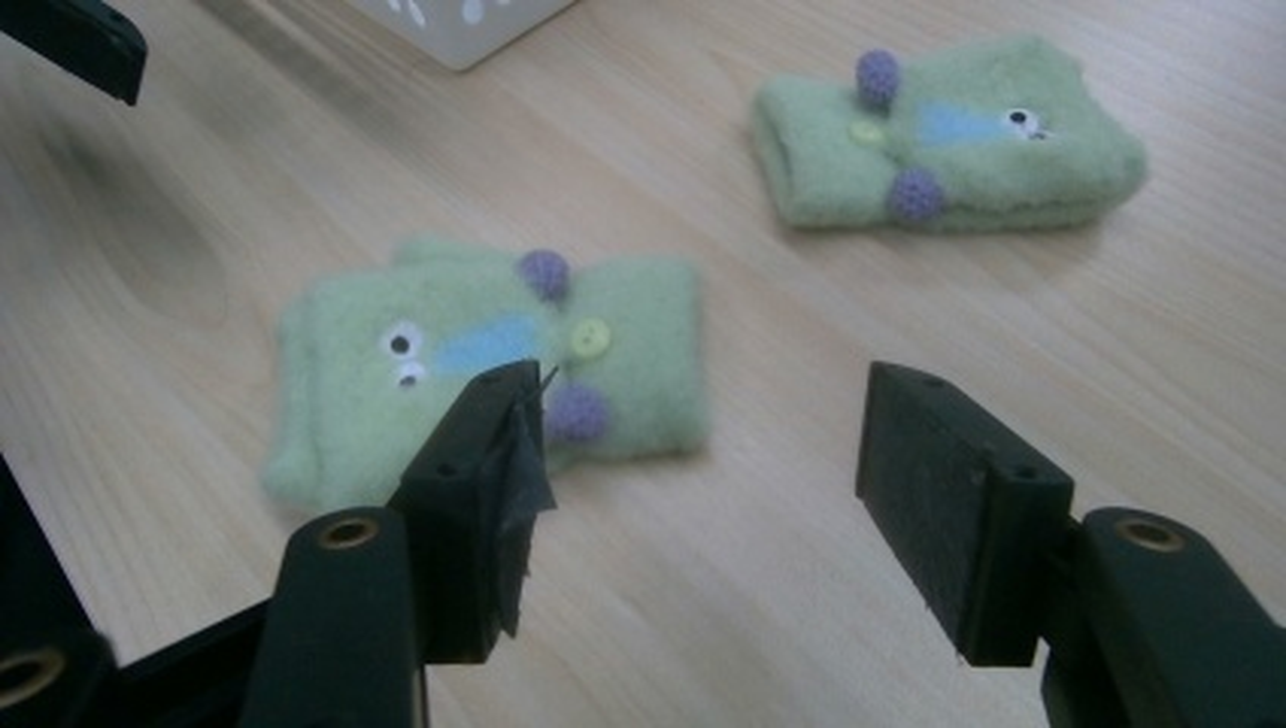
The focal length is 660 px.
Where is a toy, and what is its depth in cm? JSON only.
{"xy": [972, 144], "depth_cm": 19.7}
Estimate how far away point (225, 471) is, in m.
0.17
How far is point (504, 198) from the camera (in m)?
0.22
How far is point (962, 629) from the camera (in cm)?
7.3
